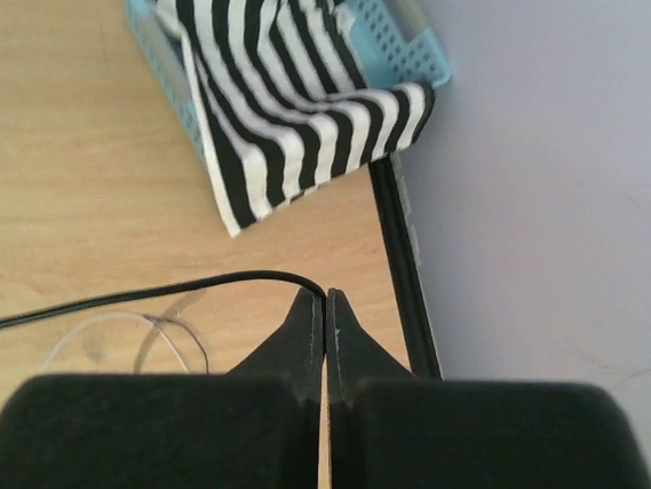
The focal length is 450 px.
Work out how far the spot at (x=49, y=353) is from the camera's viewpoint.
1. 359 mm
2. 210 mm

1

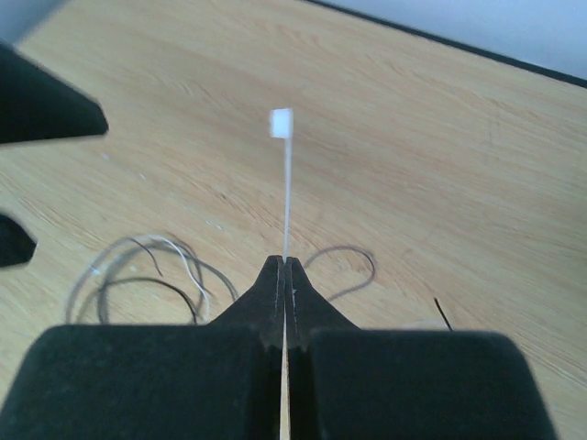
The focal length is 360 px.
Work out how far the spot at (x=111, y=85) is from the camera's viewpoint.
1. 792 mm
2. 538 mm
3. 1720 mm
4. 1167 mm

2

